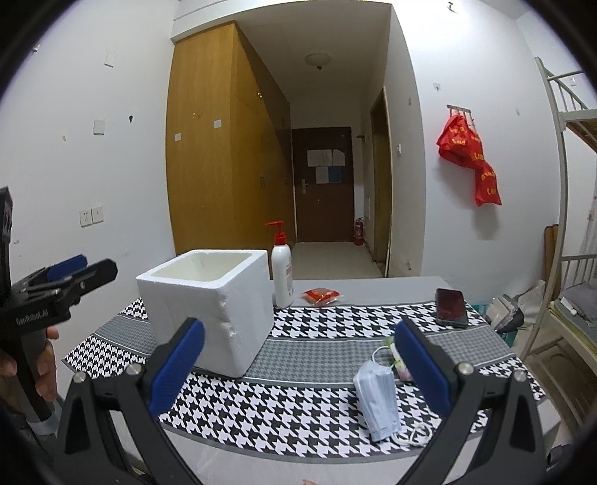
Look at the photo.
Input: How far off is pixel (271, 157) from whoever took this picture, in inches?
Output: 97.1 inches
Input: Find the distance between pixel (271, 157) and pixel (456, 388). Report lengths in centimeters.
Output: 270.4 centimeters
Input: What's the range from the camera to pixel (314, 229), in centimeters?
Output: 407.6 centimeters
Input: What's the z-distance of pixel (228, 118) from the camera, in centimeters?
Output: 134.3 centimeters
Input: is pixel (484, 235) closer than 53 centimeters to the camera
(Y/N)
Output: N
